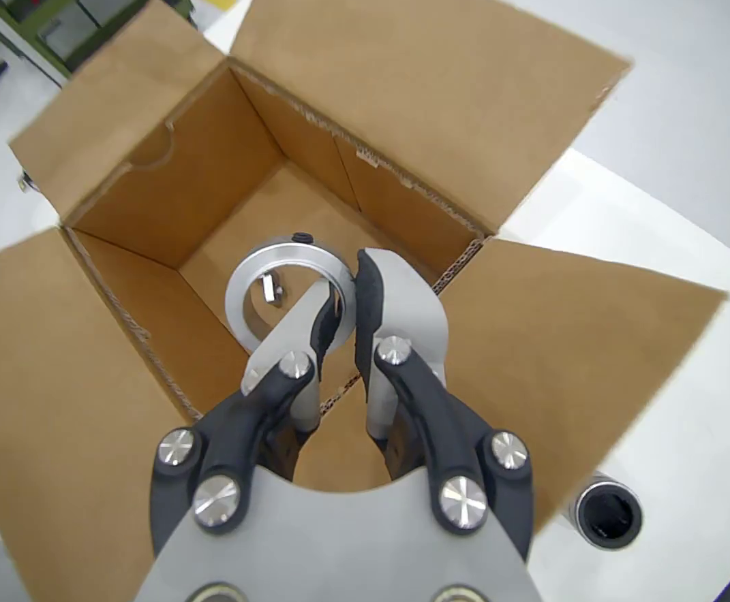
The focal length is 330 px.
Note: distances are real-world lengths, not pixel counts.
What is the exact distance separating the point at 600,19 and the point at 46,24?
203.9cm

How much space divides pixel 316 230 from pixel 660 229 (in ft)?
1.31

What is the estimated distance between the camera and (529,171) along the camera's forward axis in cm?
18.9

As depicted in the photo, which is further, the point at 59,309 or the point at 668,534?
the point at 668,534

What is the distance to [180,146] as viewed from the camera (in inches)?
12.27

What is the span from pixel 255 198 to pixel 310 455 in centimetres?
35.0

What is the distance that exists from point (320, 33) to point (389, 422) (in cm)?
29.5

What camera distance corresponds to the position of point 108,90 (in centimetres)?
28.6

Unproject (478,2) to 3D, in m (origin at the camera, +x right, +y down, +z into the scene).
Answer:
(0.073, -0.192, 0.186)

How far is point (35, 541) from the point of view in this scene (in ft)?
0.60

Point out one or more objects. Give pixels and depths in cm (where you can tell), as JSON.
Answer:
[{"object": "open cardboard box", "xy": [155, 202], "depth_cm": 33.5}, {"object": "silver metal ring", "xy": [285, 298]}, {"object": "black bore", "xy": [601, 513], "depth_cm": 25.6}]

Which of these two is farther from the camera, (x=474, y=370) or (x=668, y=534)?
(x=668, y=534)

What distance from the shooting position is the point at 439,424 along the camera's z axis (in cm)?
7.3

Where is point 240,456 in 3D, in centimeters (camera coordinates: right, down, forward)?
(-2.5, 3.1, 6.6)

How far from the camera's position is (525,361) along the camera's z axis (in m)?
0.14

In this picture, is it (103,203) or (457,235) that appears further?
(103,203)

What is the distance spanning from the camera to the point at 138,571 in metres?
0.18

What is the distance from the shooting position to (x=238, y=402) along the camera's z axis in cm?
7.7
